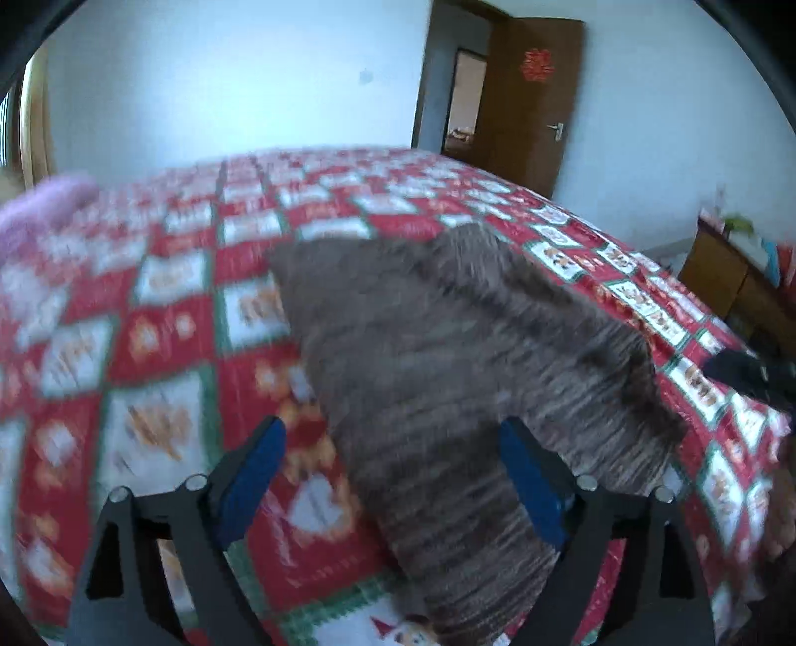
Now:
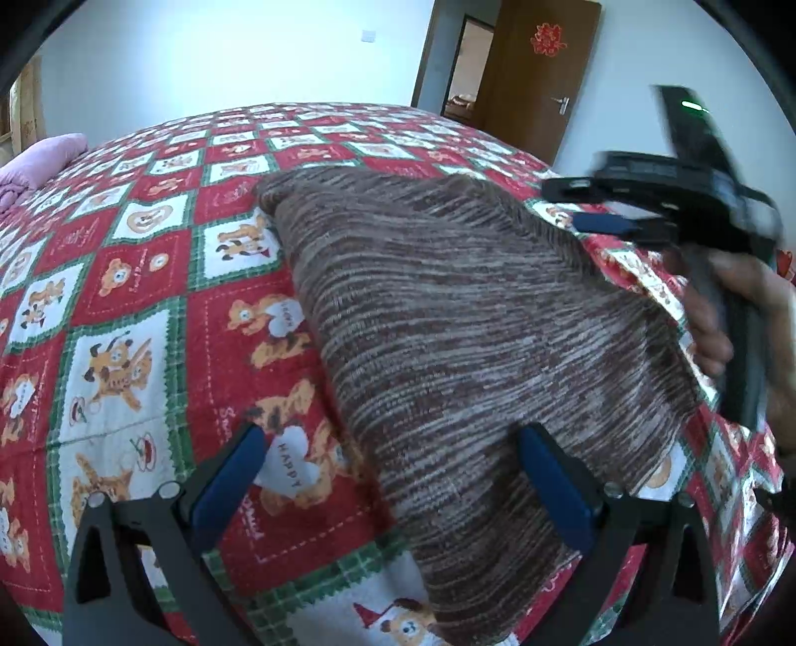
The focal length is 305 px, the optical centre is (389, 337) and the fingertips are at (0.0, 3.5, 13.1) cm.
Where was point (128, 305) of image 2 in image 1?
[160, 367]
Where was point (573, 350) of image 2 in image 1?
[550, 402]
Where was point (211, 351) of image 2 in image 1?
[243, 412]
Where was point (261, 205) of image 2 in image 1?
[273, 271]
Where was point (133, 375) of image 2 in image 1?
[173, 433]
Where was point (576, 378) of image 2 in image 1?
[559, 426]
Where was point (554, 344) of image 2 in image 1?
[530, 397]
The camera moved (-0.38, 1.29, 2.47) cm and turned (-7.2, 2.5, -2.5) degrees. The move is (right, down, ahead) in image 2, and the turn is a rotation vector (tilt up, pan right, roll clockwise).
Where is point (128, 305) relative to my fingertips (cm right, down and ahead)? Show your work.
Same point in image 1: (160, 367)
Lens distortion: too large to triangulate
Estimated depth ≈ 14.1 cm
Right of the camera ≈ -16.7 cm
Down from the camera ≈ -2.0 cm
From the fingertips = (right, down, depth) - fingertips = (-16.7, -2.0, 14.1) - (0.0, 3.5, 13.1) = (-16.7, -5.5, 1.0) cm
Between the fingers? no
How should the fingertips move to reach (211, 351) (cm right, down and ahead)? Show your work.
Same point in image 1: (243, 412)
Lens distortion: too large to triangulate
Estimated depth ≈ 13.4 cm
Right of the camera ≈ -8.9 cm
Down from the camera ≈ 0.7 cm
From the fingertips = (right, down, depth) - fingertips = (-8.9, 0.7, 13.4) - (0.0, 3.5, 13.1) = (-8.9, -2.8, 0.3) cm
Between the fingers? no
